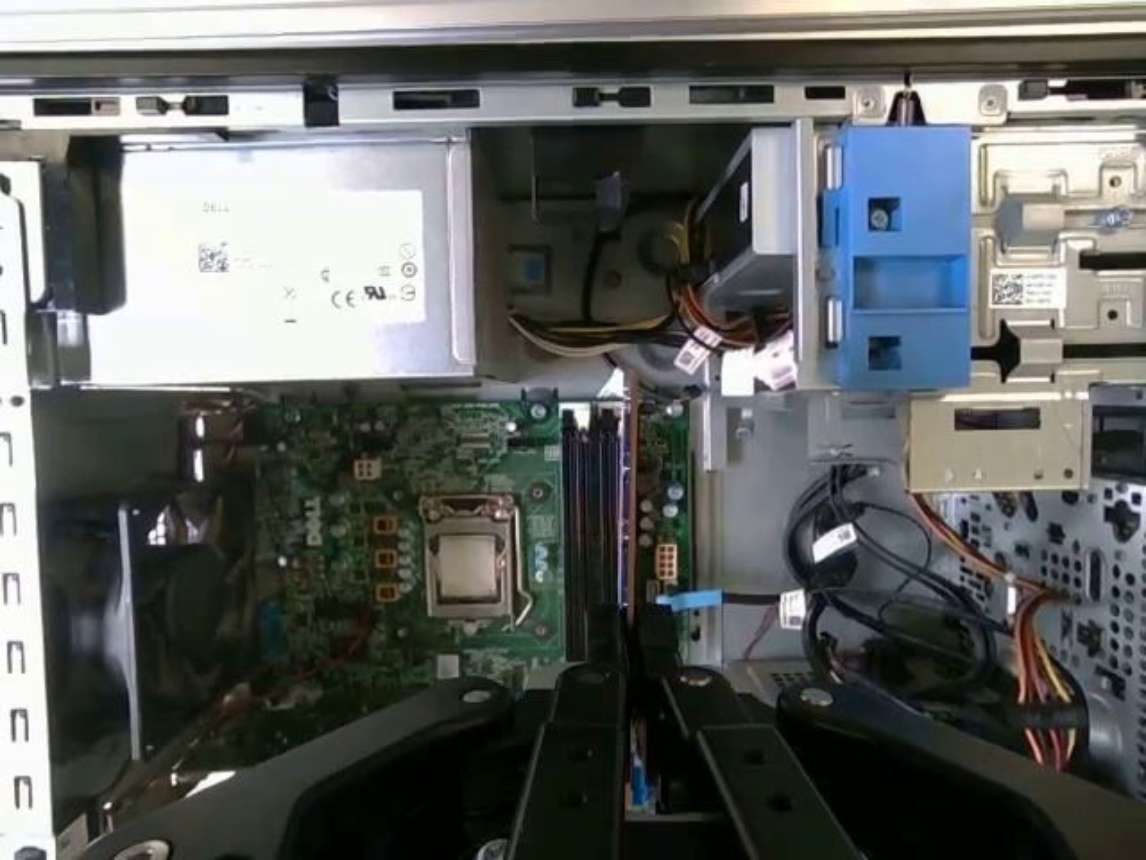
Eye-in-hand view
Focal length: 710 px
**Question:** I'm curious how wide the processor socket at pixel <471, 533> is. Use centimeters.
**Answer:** 4.9

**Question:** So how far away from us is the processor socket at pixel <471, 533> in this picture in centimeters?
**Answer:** 37.6

